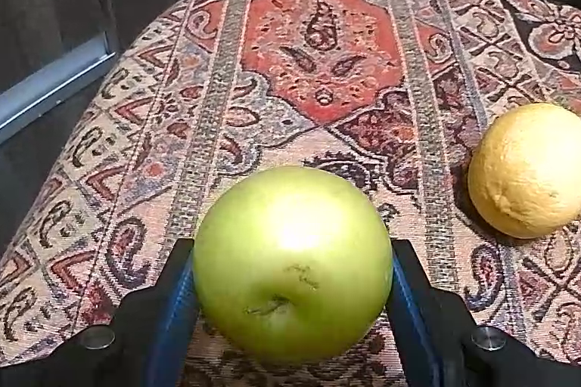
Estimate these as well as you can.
- Seen from the reverse side of a transparent slide of this photo, which side of the apple is the lemon on: left or right?
- left
- If the arm swaps the places of the apple and the lemon, which way does the apple travel in the image, left or right?
- right
- If a lamp at the camera lit two equally pale objects, which would get less light, the apple or the lemon?
- the lemon
- Flicking between left and right images of a stereo camera here, which would appear to jump less: the lemon or the apple?
- the lemon
